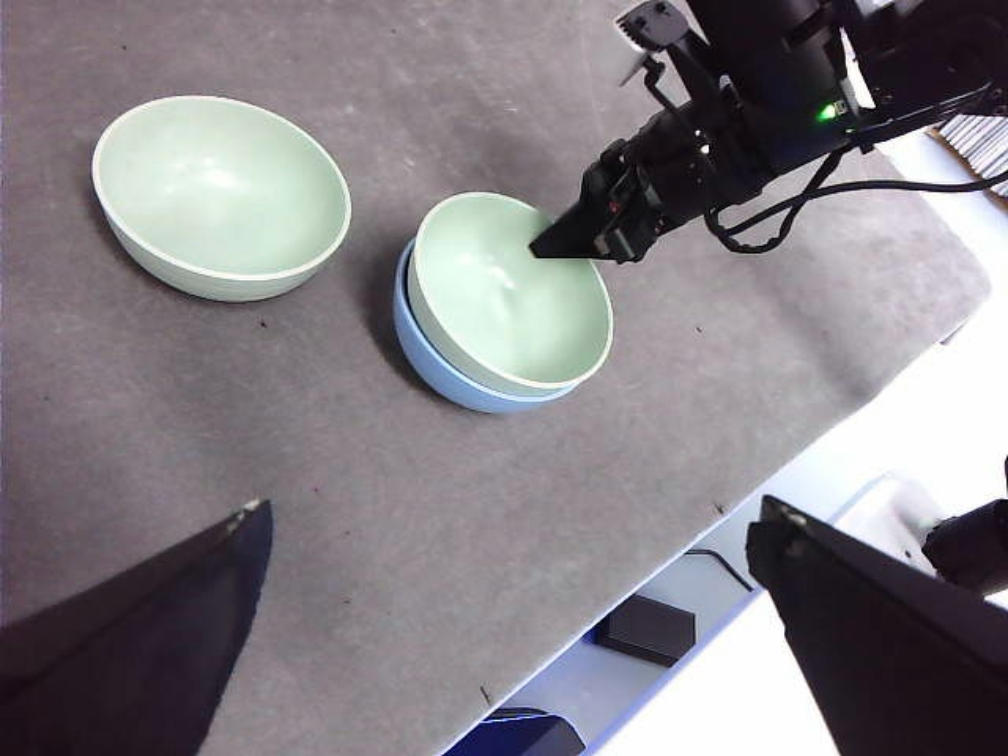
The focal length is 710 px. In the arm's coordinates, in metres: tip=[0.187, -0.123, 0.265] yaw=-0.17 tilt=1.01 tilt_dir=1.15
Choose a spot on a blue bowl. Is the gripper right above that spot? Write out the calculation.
Blue bowl: pixel (426, 358)
Going straight down, the gripper lands at: (304, 738)
Gap right in the picture ≈ 0.030 m
Gap up in the picture ≈ 0.196 m
Picture right, in the arm's axes = (cos(yaw), sin(yaw)) = (cos(-0.17), sin(-0.17)) = (0.986, -0.169)
Picture up, in the arm's axes = (-sin(yaw), cos(yaw)) = (0.169, 0.986)
Move = gap right × picture right + gap up × picture up = 0.030 × (0.986, -0.169) + 0.196 × (0.169, 0.986) = (0.063, 0.188) m
Goal = tip + move = (0.187, -0.123) + (0.063, 0.188) = (0.250, 0.065) m
Length of the move = √(0.063² + 0.188²) = 0.198 m
Lined up (within 0.02 m)? 0.198 ≥ 0.02, so no
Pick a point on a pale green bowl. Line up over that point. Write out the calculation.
Pale green bowl: pixel (222, 197)
Going straight down, the gripper lands at: (304, 738)
Gap right in the picture ≈ -0.104 m
Gap up in the picture ≈ 0.307 m
Picture right, in the arm's axes = (cos(yaw), sin(yaw)) = (cos(-0.17), sin(-0.17)) = (0.986, -0.169)
Picture up, in the arm's axes = (-sin(yaw), cos(yaw)) = (0.169, 0.986)
Move = gap right × picture right + gap up × picture up = -0.104 × (0.986, -0.169) + 0.307 × (0.169, 0.986) = (-0.051, 0.320) m
Goal = tip + move = (0.187, -0.123) + (-0.051, 0.320) = (0.136, 0.197) m
Length of the move = √((-0.051)² + 0.320²) = 0.324 m
Lined up before the move (within 0.02 m)? 0.324 ≥ 0.02, so no
